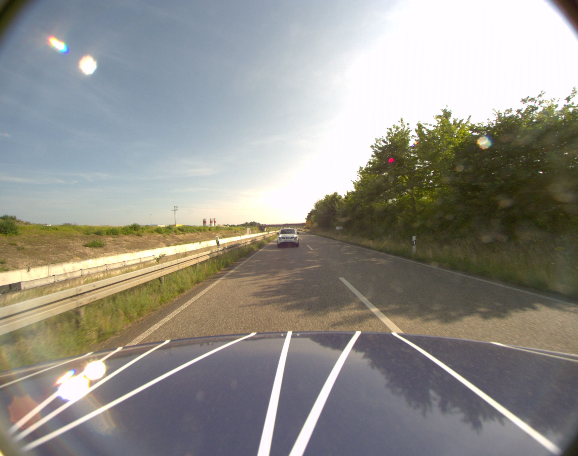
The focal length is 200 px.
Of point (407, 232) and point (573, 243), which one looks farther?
point (407, 232)

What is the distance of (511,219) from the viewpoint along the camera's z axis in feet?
29.4

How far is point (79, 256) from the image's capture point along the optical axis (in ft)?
125

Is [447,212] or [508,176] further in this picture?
[447,212]

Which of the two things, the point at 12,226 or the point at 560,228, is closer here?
the point at 560,228

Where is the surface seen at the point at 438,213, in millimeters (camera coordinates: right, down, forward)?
(10332, -1140, 14166)

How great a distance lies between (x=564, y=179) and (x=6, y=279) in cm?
4358

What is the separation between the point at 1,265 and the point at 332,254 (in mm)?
45122

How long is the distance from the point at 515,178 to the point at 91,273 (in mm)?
28942

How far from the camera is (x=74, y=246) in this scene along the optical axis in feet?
133

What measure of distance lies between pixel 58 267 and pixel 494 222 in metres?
43.8

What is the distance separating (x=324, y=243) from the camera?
810 inches

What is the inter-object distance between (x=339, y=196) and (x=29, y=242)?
6082cm

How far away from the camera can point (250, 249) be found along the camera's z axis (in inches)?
560

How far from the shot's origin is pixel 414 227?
16.0 meters

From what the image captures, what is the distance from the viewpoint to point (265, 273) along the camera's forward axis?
25.2 ft

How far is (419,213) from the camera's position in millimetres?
16587

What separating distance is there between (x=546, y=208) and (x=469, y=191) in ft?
8.85

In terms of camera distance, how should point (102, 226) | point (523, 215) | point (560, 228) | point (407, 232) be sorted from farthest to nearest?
point (102, 226) > point (407, 232) > point (523, 215) > point (560, 228)

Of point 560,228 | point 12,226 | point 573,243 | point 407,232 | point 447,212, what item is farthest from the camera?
point 12,226

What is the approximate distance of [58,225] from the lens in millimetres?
47671

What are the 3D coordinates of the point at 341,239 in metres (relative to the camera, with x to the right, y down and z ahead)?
(5.74, 1.05, 22.80)

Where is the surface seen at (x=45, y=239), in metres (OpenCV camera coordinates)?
(-46.07, 1.84, 38.26)
